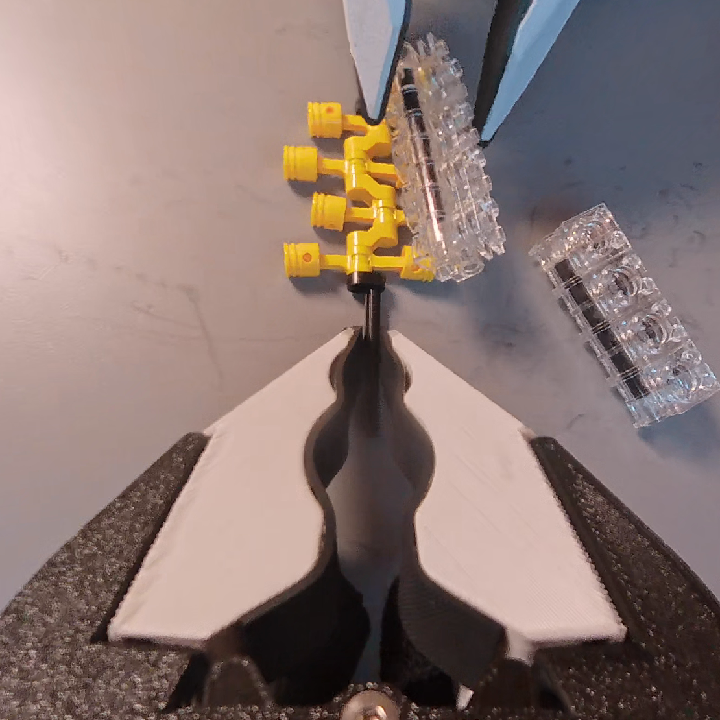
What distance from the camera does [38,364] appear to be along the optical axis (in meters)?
0.143

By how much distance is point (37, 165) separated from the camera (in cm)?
15.8

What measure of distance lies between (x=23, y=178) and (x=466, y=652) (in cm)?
16.7

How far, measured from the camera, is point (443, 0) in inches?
7.65

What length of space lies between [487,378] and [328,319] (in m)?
0.052

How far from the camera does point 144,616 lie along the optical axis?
2.55 inches

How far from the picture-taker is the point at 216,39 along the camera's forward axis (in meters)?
0.177

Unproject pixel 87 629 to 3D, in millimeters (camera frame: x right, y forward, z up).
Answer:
(-33, 64, -33)

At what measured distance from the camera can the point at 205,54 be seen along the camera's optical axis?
0.574 ft

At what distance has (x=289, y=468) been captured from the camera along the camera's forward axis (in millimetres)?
89

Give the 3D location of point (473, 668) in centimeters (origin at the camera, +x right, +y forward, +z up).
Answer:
(1.6, 6.8, -4.2)

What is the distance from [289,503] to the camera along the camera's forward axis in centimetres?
8.1

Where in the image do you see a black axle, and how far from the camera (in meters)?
(372, 309), 0.156 meters

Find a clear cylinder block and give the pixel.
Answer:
(444,174)
